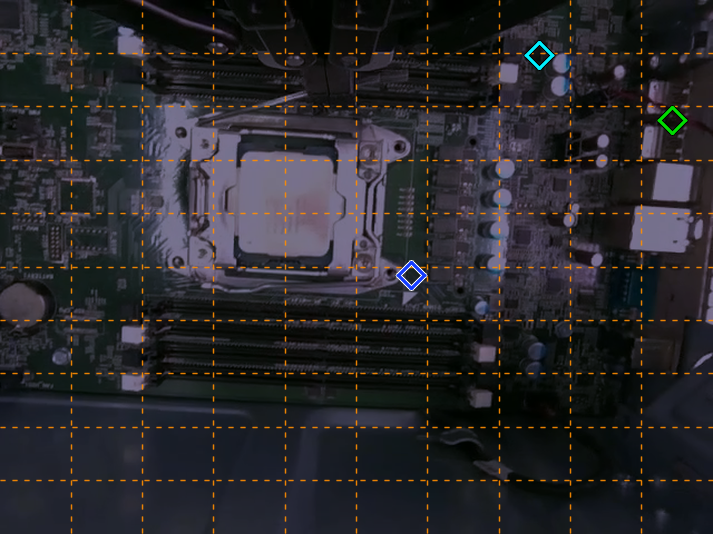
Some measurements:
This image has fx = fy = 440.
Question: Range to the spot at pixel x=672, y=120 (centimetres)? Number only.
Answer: 18.0

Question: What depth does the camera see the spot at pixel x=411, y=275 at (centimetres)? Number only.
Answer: 19.8

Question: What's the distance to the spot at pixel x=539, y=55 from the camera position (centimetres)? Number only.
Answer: 18.9

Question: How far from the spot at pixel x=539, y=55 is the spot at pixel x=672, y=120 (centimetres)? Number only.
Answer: 6.0

